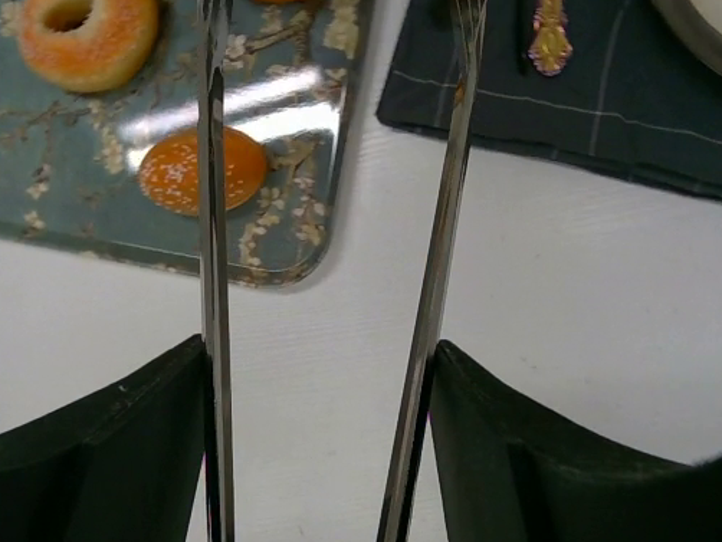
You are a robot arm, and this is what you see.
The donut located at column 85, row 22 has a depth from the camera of 14 inches.
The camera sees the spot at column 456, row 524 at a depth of 4 inches.
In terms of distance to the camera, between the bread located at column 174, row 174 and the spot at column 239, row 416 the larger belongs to the spot at column 239, row 416.
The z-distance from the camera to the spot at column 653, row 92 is 14 inches.
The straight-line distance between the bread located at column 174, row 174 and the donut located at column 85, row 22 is 5 inches.
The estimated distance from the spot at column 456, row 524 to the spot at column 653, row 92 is 13 inches.
